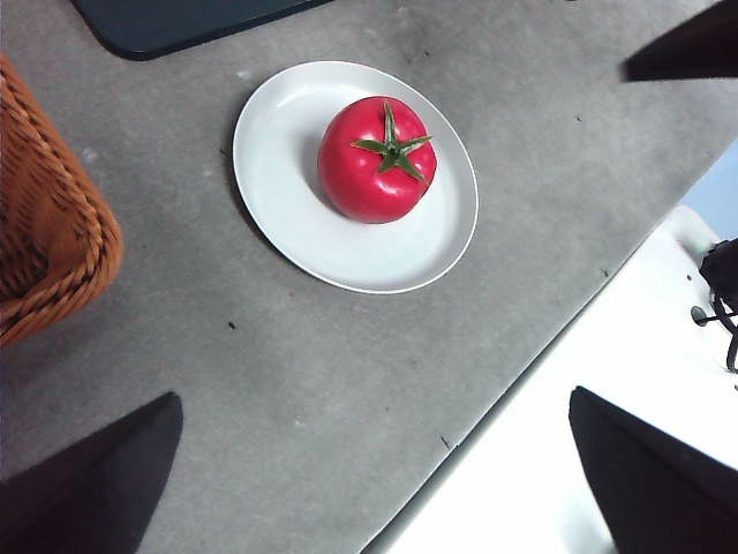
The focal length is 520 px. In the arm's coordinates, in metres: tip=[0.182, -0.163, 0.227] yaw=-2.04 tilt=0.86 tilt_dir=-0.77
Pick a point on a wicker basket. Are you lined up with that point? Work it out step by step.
Wicker basket: pixel (60, 231)
Spot straight below the gripper: (262, 480)
Error right in the picture ≈ -0.119 m
Error up in the picture ≈ 0.111 m
Picture right, in the arm's axes = (cos(yaw), sin(yaw)) = (cos(-2.04), sin(-2.04)) = (-0.452, -0.892)
Picture up, in the arm's axes = (-sin(yaw), cos(yaw)) = (0.892, -0.452)
Move = error right × picture right + error up × picture up = -0.119 × (-0.452, -0.892) + 0.111 × (0.892, -0.452) = (0.153, 0.056) m
Goal = tip + move = (0.182, -0.163) + (0.153, 0.056) = (0.335, -0.107) m
Length of the move = √(0.153² + 0.056²) = 0.163 m
Lined up (within 0.02 m)? 0.163 ≥ 0.02, so no
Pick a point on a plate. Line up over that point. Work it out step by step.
Plate: pixel (398, 256)
Spot straight below the gripper: (262, 480)
Error right in the picture ≈ 0.083 m
Error up in the picture ≈ 0.155 m
Picture right, in the arm's axes = (cos(yaw), sin(yaw)) = (cos(-2.04), sin(-2.04)) = (-0.452, -0.892)
Picture up, in the arm's axes = (-sin(yaw), cos(yaw)) = (0.892, -0.452)
Move = error right × picture right + error up × picture up = 0.083 × (-0.452, -0.892) + 0.155 × (0.892, -0.452) = (0.101, -0.144) m
Goal = tip + move = (0.182, -0.163) + (0.101, -0.144) = (0.283, -0.307) m
Length of the move = √(0.101² + (-0.144)²) = 0.176 m
Lined up already (within 0.02 m)? 0.176 ≥ 0.02, so no
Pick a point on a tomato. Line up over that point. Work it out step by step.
Tomato: pixel (375, 155)
Spot straight below the gripper: (262, 480)
Error right in the picture ≈ 0.044 m
Error up in the picture ≈ 0.189 m
Picture right, in the arm's axes = (cos(yaw), sin(yaw)) = (cos(-2.04), sin(-2.04)) = (-0.452, -0.892)
Picture up, in the arm's axes = (-sin(yaw), cos(yaw)) = (0.892, -0.452)
Move = error right × picture right + error up × picture up = 0.044 × (-0.452, -0.892) + 0.189 × (0.892, -0.452) = (0.149, -0.125) m
Goal = tip + move = (0.182, -0.163) + (0.149, -0.125) = (0.331, -0.288) m
Length of the move = √(0.149² + (-0.125)²) = 0.194 m
Lined up already (within 0.02 m)? 0.194 ≥ 0.02, so no
